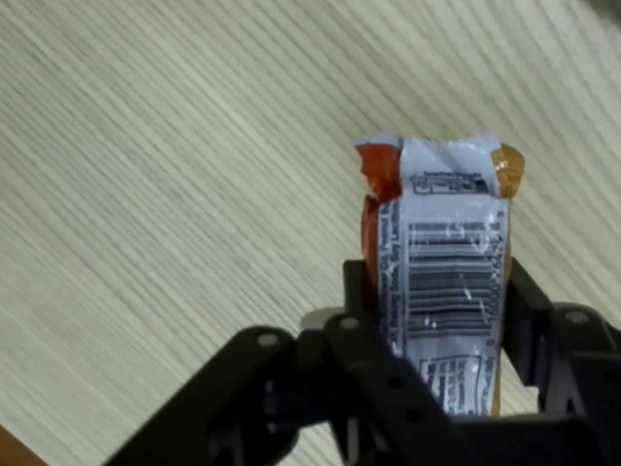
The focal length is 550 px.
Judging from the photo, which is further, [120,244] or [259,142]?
[120,244]

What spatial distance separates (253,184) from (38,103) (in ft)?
0.297

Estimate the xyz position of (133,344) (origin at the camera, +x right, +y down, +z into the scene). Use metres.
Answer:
(-0.079, 0.050, 0.250)

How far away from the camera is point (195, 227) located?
9.03 inches

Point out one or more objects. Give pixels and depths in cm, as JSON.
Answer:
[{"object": "packet", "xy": [447, 234], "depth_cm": 14.2}]

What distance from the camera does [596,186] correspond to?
0.203m

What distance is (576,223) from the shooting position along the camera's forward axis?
0.209 meters

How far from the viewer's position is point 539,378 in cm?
13.2

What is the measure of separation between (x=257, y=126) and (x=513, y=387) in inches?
6.03

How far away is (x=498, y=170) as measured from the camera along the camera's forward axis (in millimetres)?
144

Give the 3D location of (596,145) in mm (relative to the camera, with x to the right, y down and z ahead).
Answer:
(105, -32, 199)

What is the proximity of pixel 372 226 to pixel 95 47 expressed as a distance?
136mm

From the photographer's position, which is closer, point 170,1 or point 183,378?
point 170,1

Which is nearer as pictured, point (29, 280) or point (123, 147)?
point (123, 147)

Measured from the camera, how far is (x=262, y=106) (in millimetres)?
211

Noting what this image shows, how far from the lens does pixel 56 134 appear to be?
0.225m

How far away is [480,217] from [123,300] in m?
0.166

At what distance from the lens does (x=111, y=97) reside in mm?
217
